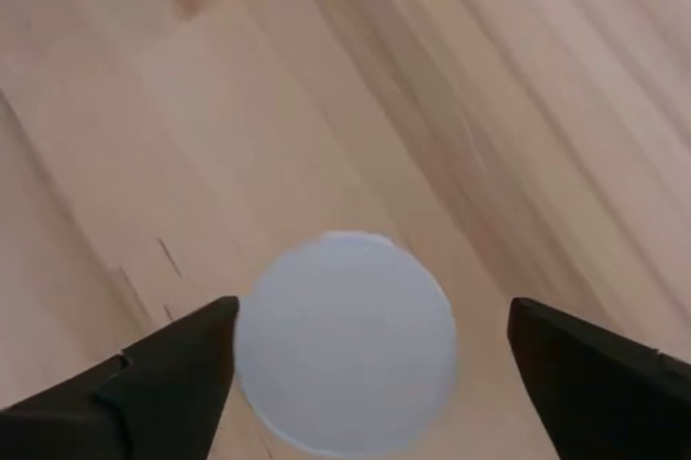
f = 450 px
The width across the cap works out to 4.5 cm.
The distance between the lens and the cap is 9.0 cm.
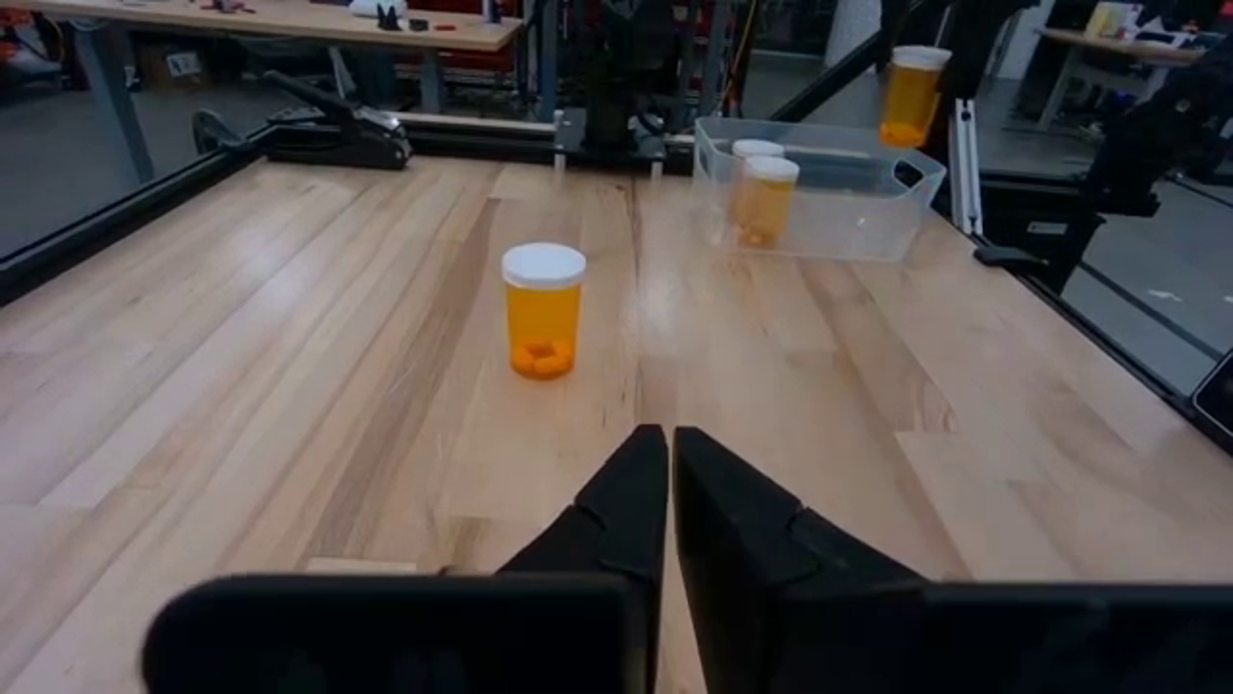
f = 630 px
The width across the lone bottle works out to 4.0 cm.
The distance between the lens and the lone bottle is 34.2 cm.
